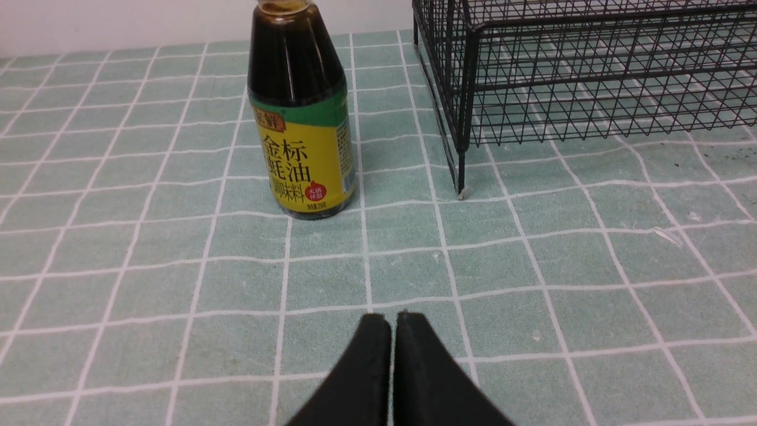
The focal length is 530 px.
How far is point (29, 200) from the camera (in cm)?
35.9
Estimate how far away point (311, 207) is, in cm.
33.4
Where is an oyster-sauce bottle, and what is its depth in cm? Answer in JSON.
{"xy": [300, 118], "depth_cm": 29.0}
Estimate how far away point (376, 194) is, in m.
0.361
